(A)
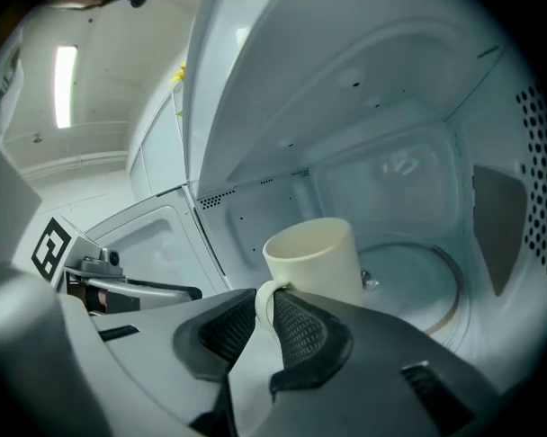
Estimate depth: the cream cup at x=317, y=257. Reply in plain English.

96 mm from the camera.

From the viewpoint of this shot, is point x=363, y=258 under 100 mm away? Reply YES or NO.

NO

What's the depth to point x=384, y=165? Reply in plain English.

185 mm, roughly.

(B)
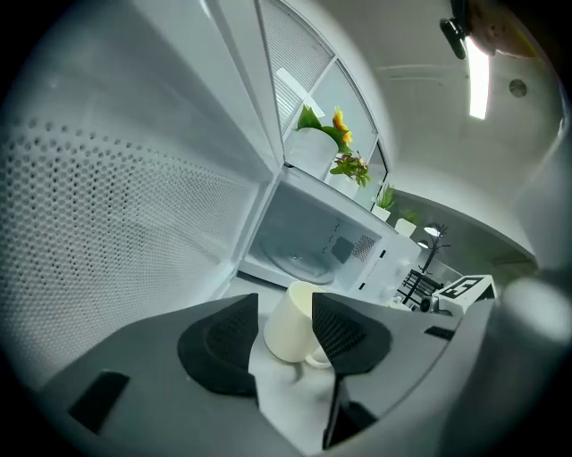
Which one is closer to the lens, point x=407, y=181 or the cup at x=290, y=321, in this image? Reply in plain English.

Going with the cup at x=290, y=321.

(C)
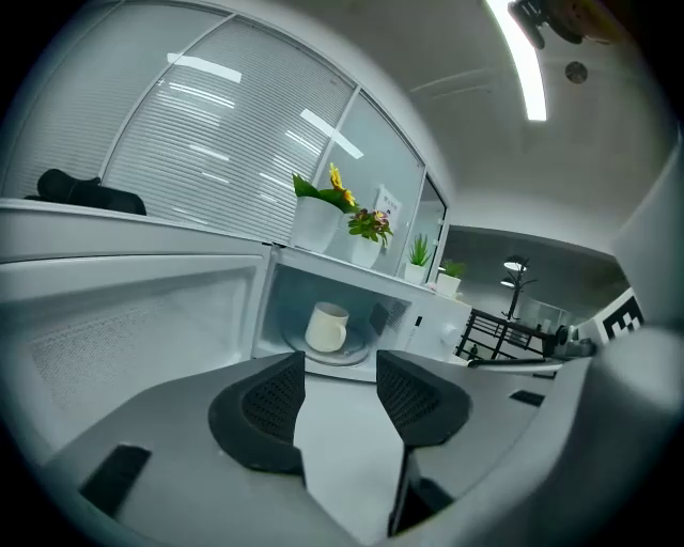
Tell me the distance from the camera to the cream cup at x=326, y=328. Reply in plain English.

Looks like 323 mm.

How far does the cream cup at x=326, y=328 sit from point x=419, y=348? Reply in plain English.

It comes to 206 mm.

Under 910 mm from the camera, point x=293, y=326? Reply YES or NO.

YES

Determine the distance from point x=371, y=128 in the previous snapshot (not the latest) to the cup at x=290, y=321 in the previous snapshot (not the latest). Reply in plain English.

Around 2039 mm.

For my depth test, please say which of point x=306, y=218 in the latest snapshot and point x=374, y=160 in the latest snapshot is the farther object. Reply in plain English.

Point x=374, y=160 in the latest snapshot, by depth.

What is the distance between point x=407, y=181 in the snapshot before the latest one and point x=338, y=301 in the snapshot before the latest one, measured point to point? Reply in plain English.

I'd say 2832 mm.

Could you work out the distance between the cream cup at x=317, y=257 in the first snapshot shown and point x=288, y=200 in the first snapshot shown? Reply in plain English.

approx 217 mm

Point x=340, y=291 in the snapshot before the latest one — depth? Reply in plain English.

Estimated at 321 mm.

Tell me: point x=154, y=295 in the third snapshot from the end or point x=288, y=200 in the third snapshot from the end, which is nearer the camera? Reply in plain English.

Point x=154, y=295 in the third snapshot from the end is nearer the lens.

